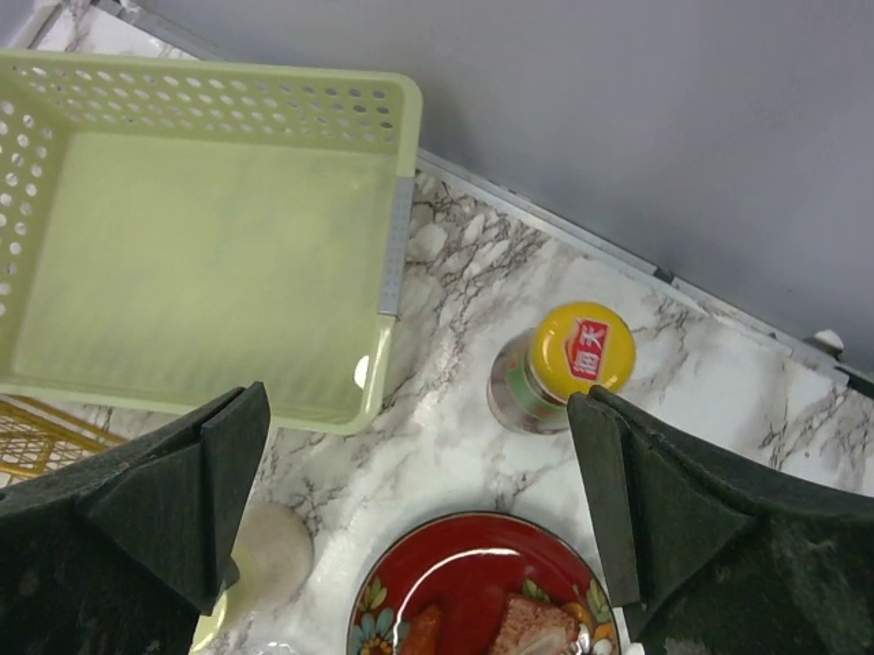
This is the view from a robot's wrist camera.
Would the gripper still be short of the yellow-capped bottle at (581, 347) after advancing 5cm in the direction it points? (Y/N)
N

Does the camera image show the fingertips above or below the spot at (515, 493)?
above

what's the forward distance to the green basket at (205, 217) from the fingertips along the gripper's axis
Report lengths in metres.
0.234m

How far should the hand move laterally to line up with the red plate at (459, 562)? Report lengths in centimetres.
1.7cm to the right

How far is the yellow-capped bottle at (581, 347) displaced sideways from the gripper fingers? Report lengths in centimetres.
5.0cm to the right

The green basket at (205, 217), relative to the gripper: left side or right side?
left

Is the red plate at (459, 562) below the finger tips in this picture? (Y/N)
Y

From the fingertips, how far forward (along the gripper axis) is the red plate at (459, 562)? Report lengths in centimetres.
2.1cm

